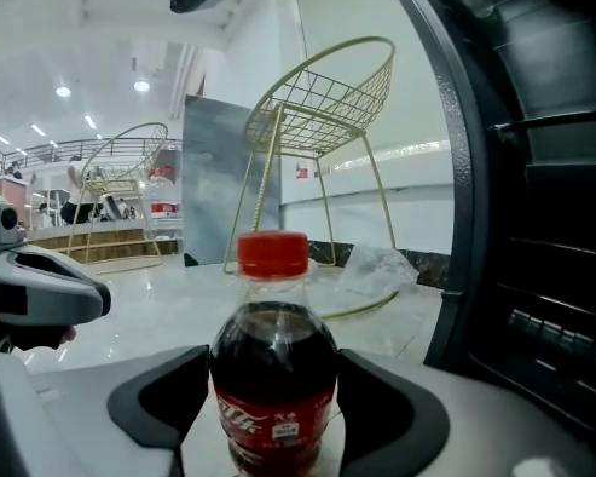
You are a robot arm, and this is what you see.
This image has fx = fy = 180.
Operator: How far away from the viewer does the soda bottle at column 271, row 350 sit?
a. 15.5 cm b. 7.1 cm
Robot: b. 7.1 cm
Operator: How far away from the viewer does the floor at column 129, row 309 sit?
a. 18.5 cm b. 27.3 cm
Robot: b. 27.3 cm
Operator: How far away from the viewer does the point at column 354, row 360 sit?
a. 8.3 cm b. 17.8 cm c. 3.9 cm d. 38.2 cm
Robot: a. 8.3 cm
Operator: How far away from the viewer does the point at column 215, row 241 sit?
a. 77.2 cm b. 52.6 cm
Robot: a. 77.2 cm
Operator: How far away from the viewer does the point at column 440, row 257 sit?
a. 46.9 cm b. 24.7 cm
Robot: a. 46.9 cm
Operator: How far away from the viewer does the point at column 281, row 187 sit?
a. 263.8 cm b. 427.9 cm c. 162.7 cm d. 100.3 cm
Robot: d. 100.3 cm
